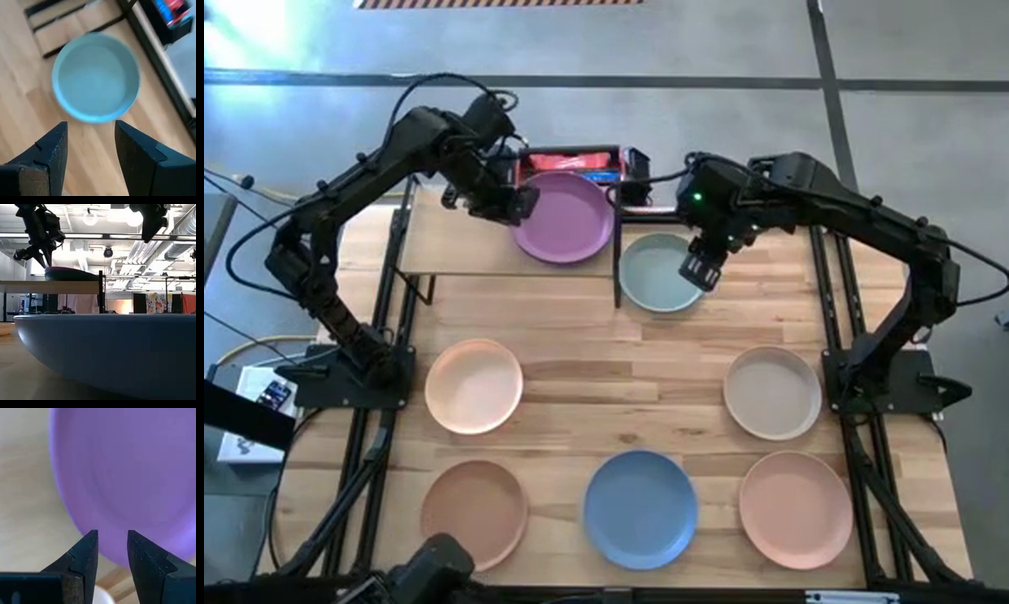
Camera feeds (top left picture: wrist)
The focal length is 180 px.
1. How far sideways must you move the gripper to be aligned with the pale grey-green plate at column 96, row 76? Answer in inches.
right: 1.3 inches
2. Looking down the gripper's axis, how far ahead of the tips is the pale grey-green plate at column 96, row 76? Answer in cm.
about 28.4 centimetres
